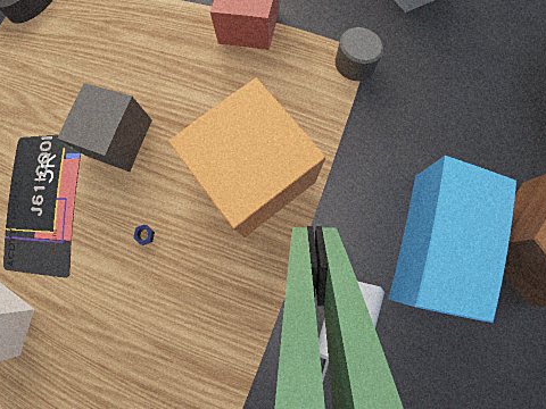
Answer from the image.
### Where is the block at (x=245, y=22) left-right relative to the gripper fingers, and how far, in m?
0.033 to the left

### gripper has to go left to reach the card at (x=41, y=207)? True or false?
True.

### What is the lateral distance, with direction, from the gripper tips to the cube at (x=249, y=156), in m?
0.025 to the left

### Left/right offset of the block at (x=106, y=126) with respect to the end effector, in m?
0.099 to the left

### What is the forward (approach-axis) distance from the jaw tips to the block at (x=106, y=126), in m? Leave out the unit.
0.045

